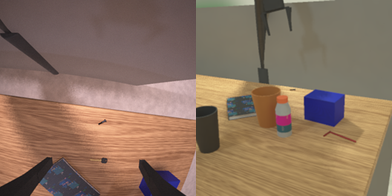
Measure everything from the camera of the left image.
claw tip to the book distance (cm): 30.9
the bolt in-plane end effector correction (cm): right 0.4 and up 0.4
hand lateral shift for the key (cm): right 0.2
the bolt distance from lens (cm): 36.7
